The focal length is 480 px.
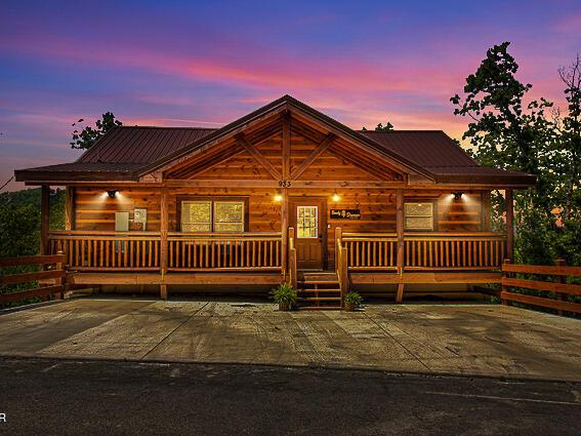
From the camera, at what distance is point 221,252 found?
48.9 feet

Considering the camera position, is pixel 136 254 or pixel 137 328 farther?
pixel 136 254

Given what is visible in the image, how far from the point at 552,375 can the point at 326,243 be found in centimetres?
975

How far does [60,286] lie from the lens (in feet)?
44.5

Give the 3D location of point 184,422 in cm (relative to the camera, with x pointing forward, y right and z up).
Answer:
(468, -103, -199)

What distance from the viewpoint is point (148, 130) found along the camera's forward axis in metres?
19.3

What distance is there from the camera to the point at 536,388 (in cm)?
609

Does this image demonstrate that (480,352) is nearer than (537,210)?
Yes

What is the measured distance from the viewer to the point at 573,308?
11128 mm

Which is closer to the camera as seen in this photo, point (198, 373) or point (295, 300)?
point (198, 373)

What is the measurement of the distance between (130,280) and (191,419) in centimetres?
985

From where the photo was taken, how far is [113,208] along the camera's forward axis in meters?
15.8

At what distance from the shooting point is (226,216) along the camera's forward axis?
52.0 feet

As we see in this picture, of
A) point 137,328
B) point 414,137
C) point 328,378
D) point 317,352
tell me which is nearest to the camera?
point 328,378

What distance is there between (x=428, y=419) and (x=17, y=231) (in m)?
33.3

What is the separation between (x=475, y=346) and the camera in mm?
8251

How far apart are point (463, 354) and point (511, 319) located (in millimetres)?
4236

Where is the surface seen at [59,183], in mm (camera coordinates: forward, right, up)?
(13996, -6764, 1022)

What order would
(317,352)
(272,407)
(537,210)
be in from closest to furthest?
1. (272,407)
2. (317,352)
3. (537,210)

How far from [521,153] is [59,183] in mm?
22556

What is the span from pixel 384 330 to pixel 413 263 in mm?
4968

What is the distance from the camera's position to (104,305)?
12.8m

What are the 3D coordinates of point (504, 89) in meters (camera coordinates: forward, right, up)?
(25.32, 11.28, 6.75)
